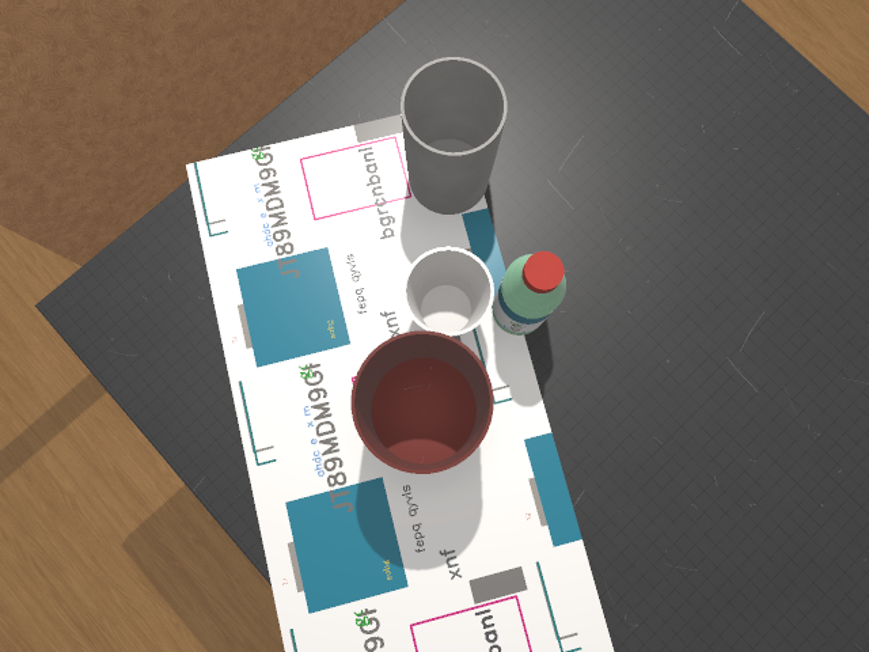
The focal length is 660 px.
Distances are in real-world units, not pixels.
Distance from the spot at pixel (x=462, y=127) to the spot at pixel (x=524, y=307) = 21.0 cm
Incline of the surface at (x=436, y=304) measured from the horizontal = 0 deg
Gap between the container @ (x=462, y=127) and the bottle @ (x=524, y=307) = 8.3 cm
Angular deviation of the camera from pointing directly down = 10 deg
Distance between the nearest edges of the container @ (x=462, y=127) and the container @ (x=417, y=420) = 13.9 cm
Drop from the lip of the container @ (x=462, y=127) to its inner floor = 13.5 cm
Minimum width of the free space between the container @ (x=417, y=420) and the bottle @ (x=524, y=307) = 5.6 cm
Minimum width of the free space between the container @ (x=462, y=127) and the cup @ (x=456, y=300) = 5.6 cm
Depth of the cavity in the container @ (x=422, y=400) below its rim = 13.4 cm
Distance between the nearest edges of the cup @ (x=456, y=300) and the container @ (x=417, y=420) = 0.8 cm
